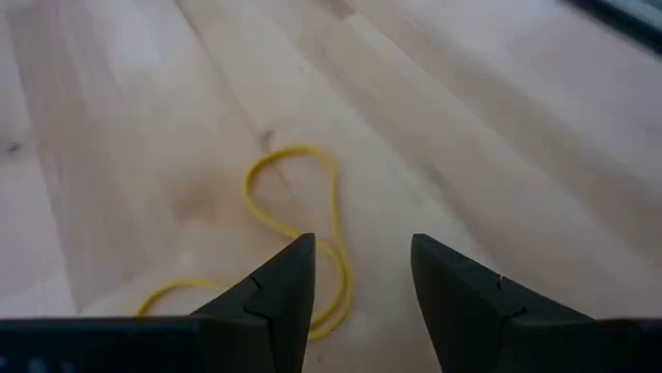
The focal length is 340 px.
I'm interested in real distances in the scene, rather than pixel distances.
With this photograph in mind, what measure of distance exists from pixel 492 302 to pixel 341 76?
137 mm

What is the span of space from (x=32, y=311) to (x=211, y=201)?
0.070 meters

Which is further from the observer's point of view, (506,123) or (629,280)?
(506,123)

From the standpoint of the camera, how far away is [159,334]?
0.113ft

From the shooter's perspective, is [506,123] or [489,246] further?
[506,123]

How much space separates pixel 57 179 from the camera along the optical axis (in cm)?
14.6

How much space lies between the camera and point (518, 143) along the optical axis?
0.474ft

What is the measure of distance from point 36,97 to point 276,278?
187 millimetres

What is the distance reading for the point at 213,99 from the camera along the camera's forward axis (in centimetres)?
16.6

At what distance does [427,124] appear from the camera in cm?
15.2

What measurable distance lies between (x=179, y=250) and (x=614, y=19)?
0.824 feet

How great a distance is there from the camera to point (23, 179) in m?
0.146

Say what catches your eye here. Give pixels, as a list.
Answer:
- yellow rubber band [300, 224]

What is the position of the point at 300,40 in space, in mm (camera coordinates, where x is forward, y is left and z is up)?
(187, 19, 84)

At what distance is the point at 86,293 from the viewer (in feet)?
0.389

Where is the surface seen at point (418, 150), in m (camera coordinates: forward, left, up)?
(0.145, -0.037, 0.017)

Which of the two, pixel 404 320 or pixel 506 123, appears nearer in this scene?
pixel 404 320

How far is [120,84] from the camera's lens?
6.94 inches
